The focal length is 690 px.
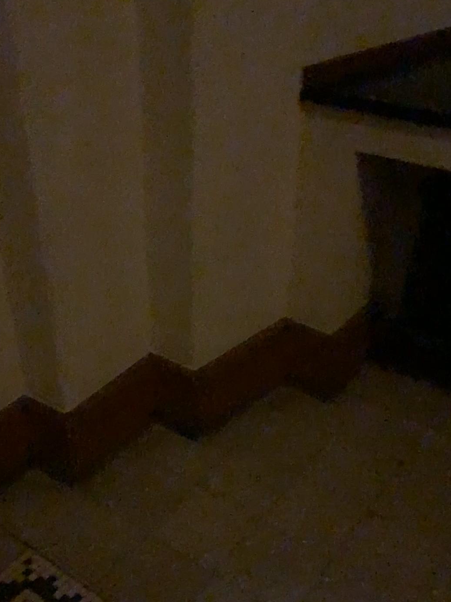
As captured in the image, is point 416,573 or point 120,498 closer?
point 416,573

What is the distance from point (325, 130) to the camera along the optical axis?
179 centimetres

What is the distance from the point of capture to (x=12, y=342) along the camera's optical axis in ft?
5.47

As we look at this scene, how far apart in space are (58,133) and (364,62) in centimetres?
92

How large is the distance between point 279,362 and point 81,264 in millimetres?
811

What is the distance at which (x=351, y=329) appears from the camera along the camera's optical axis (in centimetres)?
213

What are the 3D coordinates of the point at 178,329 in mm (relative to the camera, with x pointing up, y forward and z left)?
(-77, 1854, 126)

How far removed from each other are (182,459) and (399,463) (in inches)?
23.8

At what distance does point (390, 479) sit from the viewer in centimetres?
186

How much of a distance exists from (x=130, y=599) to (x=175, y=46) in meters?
1.22

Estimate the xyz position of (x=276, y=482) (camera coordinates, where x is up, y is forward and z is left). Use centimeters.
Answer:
(-49, 184, -14)

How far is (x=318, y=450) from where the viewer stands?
6.40ft

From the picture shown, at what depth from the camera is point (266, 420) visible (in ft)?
6.74

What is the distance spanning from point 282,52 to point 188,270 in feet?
1.87

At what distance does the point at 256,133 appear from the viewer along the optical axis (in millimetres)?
1723

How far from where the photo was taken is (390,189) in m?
2.07

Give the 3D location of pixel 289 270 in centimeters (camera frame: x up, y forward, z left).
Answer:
(9, 206, -19)

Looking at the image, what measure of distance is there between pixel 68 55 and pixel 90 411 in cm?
89

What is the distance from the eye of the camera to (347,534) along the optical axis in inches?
66.6
